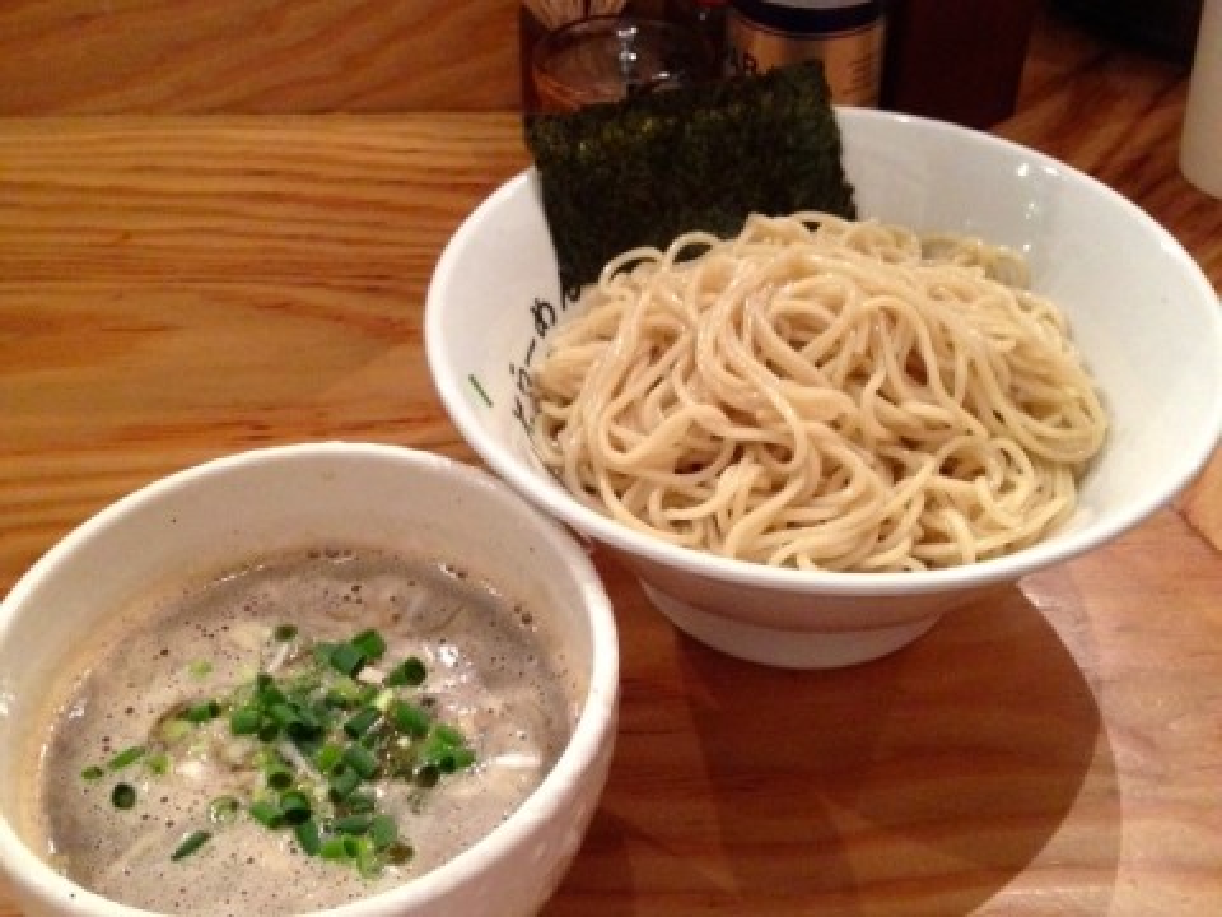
Query: Estimate depth: the bowl foot base. A rough figure will do. Use a full sentence.
Result: Looking through the camera, the bowl foot base is about 586 mm away.
Query: So how far away from us is the ramen noodle in this picture? A rough figure will do. Use a full sentence.
Result: The ramen noodle is at a depth of 612 mm.
Query: Could you estimate how far the nori seaweed sheet is from the camera? A rough figure will do. Use a full sentence.
Result: The range from the camera to the nori seaweed sheet is 685 mm.
Query: Which is nearer to us in this shot, the surface at x=131, y=582 or the surface at x=49, y=406? Use a full sentence.
Result: Comparing the surface at x=131, y=582 and the surface at x=49, y=406, the smaller distance from the camera belongs to the surface at x=131, y=582.
Query: hey which is further back, the surface at x=52, y=126 or the surface at x=268, y=426
Use a full sentence.
Result: Comparing the surface at x=52, y=126 with the surface at x=268, y=426, the object at greater depth is the surface at x=52, y=126.
Query: Taking depth into account, what's the distance between the nori seaweed sheet seen at x=686, y=164 and the bowl foot base seen at x=787, y=638? A rough figure will do. Use a full sentence.
Result: Between the nori seaweed sheet seen at x=686, y=164 and the bowl foot base seen at x=787, y=638, the distance is 170 mm.
Query: Q: distance between the surface at x=268, y=426 and the ramen noodle seen at x=821, y=398? A rough figure will do. Use a full sentence.
Result: The actual distance between the surface at x=268, y=426 and the ramen noodle seen at x=821, y=398 is close to 182 mm.
